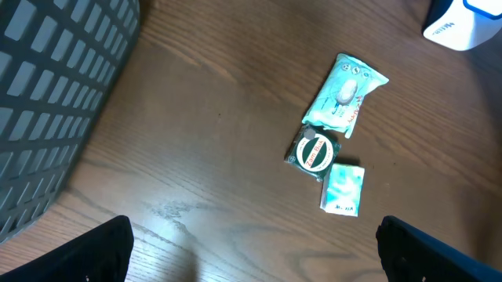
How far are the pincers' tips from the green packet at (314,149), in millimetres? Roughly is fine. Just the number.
298
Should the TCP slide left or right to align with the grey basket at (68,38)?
left
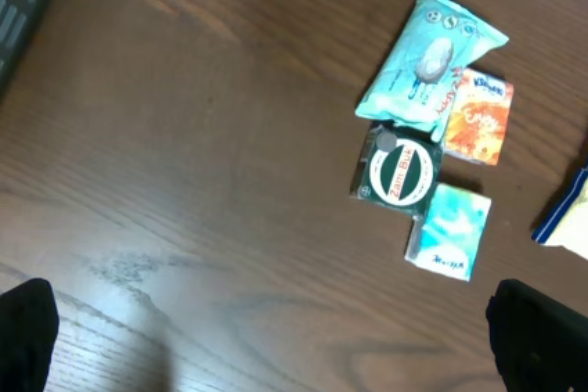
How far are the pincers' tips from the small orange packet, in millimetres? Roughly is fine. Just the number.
345
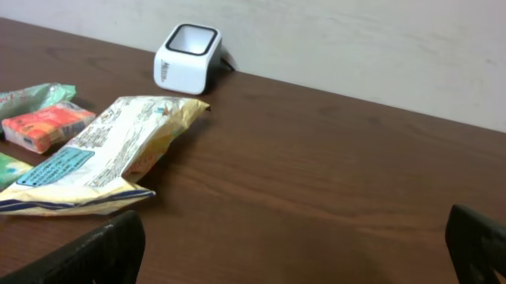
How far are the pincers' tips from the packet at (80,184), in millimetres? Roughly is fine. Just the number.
231
